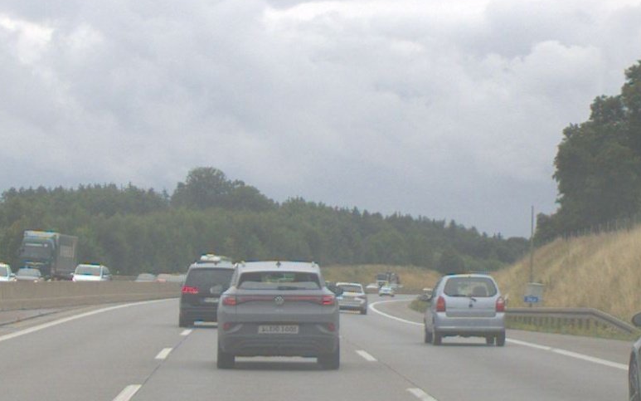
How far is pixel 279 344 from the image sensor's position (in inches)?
1582

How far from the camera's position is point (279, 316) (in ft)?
131

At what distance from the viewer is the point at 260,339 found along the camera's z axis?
4018 cm

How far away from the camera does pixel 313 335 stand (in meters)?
40.1

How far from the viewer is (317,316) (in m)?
40.1
